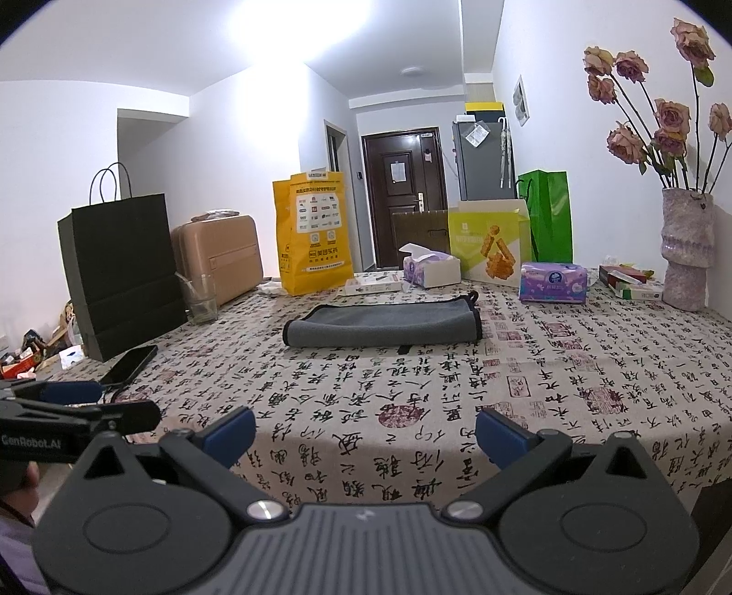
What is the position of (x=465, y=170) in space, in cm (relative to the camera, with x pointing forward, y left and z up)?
(301.5, -96.4, 157.9)

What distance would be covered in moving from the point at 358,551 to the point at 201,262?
839mm

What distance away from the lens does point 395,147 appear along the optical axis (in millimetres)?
4616

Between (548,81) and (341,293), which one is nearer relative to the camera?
(341,293)

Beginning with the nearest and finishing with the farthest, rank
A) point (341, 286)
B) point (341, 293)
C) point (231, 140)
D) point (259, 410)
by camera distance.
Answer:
point (259, 410) → point (341, 293) → point (341, 286) → point (231, 140)

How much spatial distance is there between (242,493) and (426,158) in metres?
5.31

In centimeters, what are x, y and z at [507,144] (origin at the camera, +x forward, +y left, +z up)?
(276.7, -135.0, 180.4)

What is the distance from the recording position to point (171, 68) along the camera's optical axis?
211.0 cm

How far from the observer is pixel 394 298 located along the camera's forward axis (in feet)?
2.39

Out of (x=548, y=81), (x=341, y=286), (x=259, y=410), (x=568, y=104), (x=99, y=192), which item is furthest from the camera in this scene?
(x=99, y=192)

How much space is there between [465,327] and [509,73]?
2.88 metres

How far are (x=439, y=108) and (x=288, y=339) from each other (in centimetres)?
501.2

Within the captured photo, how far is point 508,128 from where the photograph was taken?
2.70 m

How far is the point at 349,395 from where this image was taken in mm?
367

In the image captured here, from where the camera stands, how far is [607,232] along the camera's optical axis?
3.429 feet

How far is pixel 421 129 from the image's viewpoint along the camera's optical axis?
4.37 meters

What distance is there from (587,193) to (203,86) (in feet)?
12.48

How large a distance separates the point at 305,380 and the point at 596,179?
4.497 ft

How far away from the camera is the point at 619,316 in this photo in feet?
1.57

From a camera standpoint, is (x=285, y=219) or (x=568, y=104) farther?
(x=568, y=104)

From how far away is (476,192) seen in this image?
3078 millimetres

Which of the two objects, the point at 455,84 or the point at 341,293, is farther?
the point at 455,84

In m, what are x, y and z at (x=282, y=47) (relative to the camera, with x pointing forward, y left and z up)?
(2.377, 0.839, 2.741)
